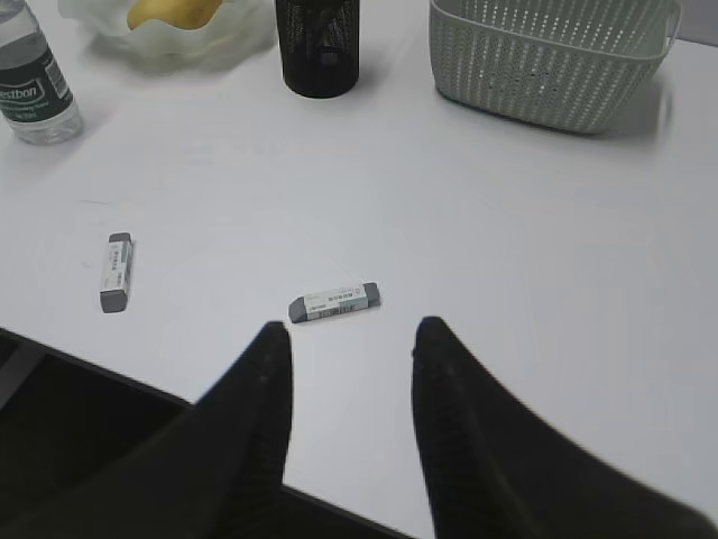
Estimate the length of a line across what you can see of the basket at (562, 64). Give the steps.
True size: about 18.3 cm
Edge pixels: (432, 66), (657, 66)
Size in pixels = 657 - 432 = 225 px
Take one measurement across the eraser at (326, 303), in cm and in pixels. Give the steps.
True size: about 6.4 cm
Edge pixels: (288, 312), (378, 293)
Size in pixels = sqrt((378 - 288)^2 + (312 - 293)^2) = 92 px
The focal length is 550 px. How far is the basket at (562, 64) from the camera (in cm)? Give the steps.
Depth = focal length * true size / size in pixels = 550 * 18.3 / 225 = 44.7 cm
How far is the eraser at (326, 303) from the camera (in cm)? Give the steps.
Depth = focal length * true size / size in pixels = 550 * 6.4 / 92 = 38.3 cm
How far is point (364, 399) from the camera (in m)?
0.348
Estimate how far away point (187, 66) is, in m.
0.549
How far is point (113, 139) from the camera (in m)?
0.486
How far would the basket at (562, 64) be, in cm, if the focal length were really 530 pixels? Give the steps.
Depth = focal length * true size / size in pixels = 530 * 18.3 / 225 = 43.1 cm
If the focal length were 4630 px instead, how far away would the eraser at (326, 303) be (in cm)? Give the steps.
Depth = focal length * true size / size in pixels = 4630 * 6.4 / 92 = 322.1 cm
